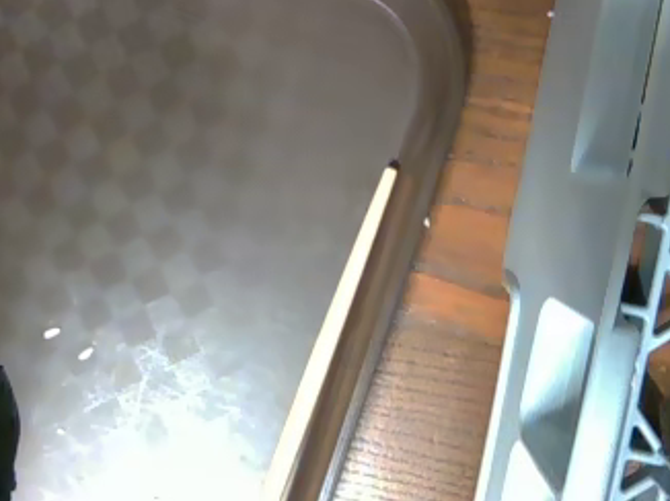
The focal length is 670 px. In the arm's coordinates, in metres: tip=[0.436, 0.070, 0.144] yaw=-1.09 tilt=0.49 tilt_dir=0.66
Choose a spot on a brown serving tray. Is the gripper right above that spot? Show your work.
Brown serving tray: pixel (60, 85)
Going straight down, the gripper lands at: (371, 297)
Gap right in the picture ≈ -0.119 m
Gap up in the picture ≈ 0.079 m
Picture right, in the arm's axes = (cos(yaw), sin(yaw)) = (cos(-1.09), sin(-1.09)) = (0.462, -0.887)
Picture up, in the arm's axes = (-sin(yaw), cos(yaw)) = (0.887, 0.462)
Move = gap right × picture right + gap up × picture up = -0.119 × (0.462, -0.887) + 0.079 × (0.887, 0.462) = (0.015, 0.142) m
Goal = tip + move = (0.436, 0.070) + (0.015, 0.142) = (0.451, 0.212) m
Distance to move = √(0.015² + 0.142²) = 0.143 m
Lined up (within 0.02 m)? 0.143 ≥ 0.02, so no
